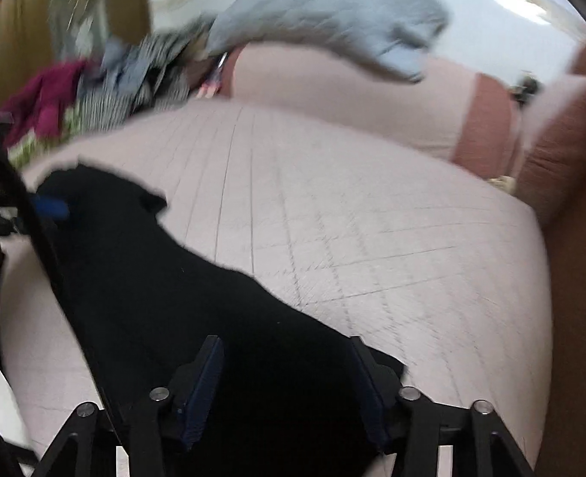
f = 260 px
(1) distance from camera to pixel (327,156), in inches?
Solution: 14.7 inches
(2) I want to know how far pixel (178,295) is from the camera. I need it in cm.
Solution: 17.4 centimetres
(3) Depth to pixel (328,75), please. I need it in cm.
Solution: 52.6 centimetres
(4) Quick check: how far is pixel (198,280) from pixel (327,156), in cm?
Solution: 26.9 centimetres
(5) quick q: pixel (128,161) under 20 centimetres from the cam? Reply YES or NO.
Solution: NO
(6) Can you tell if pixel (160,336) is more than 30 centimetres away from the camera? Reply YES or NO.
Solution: NO
